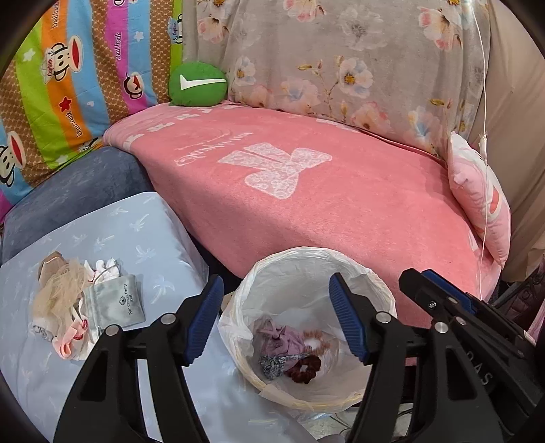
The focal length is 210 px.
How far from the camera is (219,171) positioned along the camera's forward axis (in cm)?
44.0

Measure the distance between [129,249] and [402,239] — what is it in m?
0.51

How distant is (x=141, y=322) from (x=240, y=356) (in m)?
0.15

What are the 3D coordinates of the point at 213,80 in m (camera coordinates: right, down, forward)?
(-0.360, -0.793, 0.937)

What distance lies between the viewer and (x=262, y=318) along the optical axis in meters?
0.40

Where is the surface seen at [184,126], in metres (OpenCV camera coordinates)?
(-0.356, -0.368, 0.683)

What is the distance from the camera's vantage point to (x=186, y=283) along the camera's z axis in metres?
0.29

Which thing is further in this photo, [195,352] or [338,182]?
[338,182]

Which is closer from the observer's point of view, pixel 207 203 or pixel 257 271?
pixel 257 271

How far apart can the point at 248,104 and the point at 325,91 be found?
0.46m

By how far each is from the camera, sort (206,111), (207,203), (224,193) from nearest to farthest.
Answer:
1. (224,193)
2. (207,203)
3. (206,111)

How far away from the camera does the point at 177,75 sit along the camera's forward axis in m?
0.86

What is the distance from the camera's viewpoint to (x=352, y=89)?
69.1cm

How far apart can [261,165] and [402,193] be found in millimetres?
356

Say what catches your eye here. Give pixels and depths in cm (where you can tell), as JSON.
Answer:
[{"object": "grey pouch", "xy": [119, 303], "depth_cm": 22.0}, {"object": "white-lined trash bin", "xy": [341, 262], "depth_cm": 32.9}, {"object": "thin white cord", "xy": [484, 136]}, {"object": "green round cushion", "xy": [198, 83], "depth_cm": 90.6}, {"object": "mauve cloth", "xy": [286, 341], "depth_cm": 38.4}, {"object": "pink bed", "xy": [341, 191], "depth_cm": 43.6}]

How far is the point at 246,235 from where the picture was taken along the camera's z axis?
423 mm

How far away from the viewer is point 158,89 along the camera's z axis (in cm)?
84.7

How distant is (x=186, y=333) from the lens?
0.07 meters
